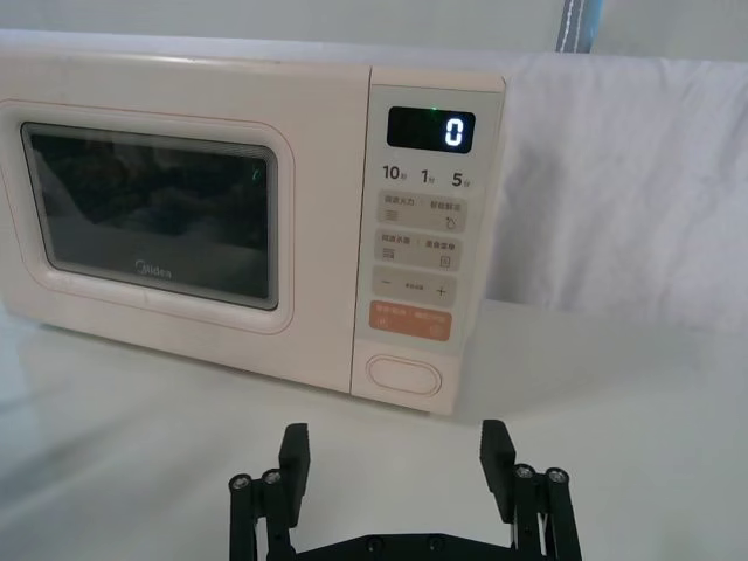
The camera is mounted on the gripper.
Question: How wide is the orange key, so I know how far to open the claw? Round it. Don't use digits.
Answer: Two centimetres

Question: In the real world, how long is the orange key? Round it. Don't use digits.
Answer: Six centimetres

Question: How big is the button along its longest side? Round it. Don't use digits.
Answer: Six centimetres

